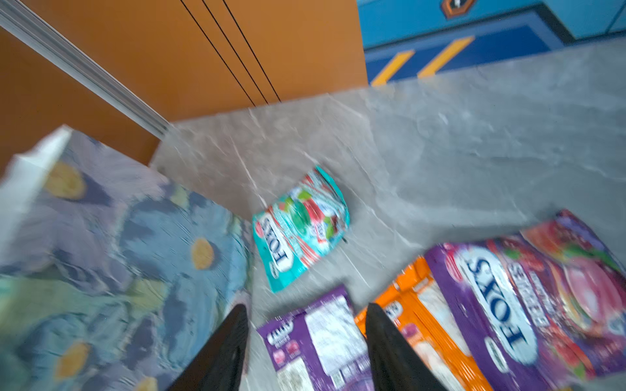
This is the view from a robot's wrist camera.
In a horizontally mirrored copy of this shot, the teal snack packet at x=301, y=225 sits on which side of the orange packet at x=414, y=304, left or right?
a: left b: right
Answer: b
After rotating this photo by 360 degrees, is the orange packet at x=414, y=304 to the right or left of the teal snack packet at x=301, y=225?
a: left b: right
Answer: b
